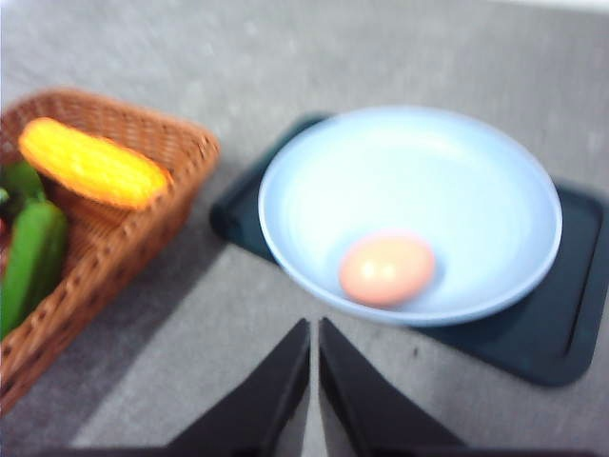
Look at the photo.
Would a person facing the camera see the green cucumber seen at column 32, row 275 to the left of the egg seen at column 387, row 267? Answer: no
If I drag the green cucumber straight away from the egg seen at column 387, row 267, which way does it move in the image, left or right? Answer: left
